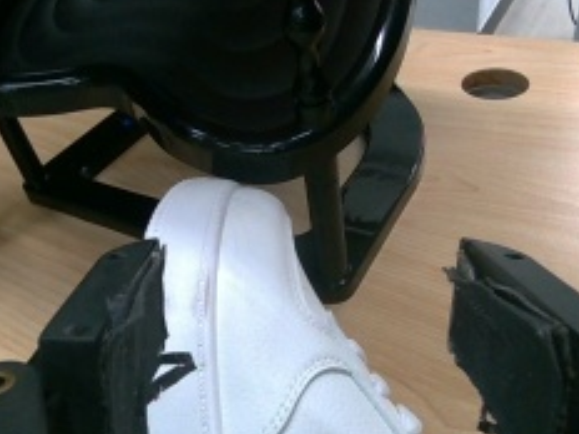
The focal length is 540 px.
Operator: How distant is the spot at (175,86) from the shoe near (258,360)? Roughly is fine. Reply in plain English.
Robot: Estimated: 16 centimetres.
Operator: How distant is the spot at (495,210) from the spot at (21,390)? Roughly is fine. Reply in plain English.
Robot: Estimated: 31 centimetres.
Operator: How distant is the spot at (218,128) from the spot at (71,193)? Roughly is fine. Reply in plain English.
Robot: Estimated: 19 centimetres.
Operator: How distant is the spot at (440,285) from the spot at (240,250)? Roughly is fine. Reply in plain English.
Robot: Estimated: 15 centimetres.
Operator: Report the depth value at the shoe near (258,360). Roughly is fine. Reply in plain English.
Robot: Somewhere near 15 centimetres.
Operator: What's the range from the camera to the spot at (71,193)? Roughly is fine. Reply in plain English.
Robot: 39 centimetres from the camera.
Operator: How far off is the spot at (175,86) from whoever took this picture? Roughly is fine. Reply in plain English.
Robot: I'd estimate 27 centimetres.
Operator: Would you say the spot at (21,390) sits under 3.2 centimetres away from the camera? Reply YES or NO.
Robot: NO
